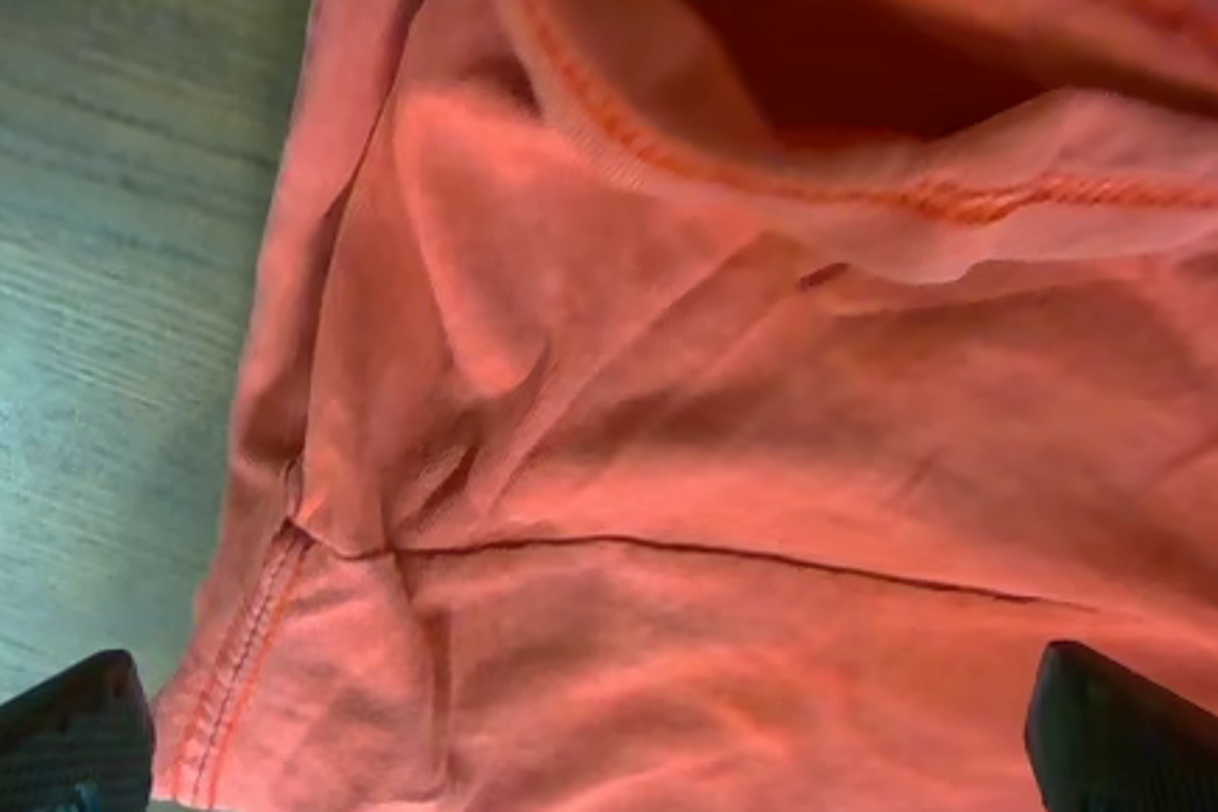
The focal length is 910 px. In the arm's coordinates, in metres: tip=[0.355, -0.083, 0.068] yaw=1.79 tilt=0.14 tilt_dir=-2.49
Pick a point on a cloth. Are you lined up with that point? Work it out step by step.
Cloth: pixel (869, 317)
Going straight down, the gripper lands at: (613, 450)
Gap right in the image ≈ 0.042 m
Gap up in the image ≈ 0.023 m
Image right, in the arm's axes = (cos(yaw), sin(yaw)) = (cos(1.79), sin(1.79)) = (-0.217, 0.976)
Image up, in the arm's axes = (-sin(yaw), cos(yaw)) = (-0.976, -0.217)
Move = gap right * image right + gap up * image up = 0.042 * (-0.217, 0.976) + 0.023 * (-0.976, -0.217) = (-0.032, 0.036) m
New position = tip + move = (0.355, -0.083) + (-0.032, 0.036) = (0.323, -0.047) m
Length of the move = sqrt((-0.032)^2 + 0.036^2) = 0.048 m
Lined up (within 0.02 m)? 0.048 >= 0.02, so no
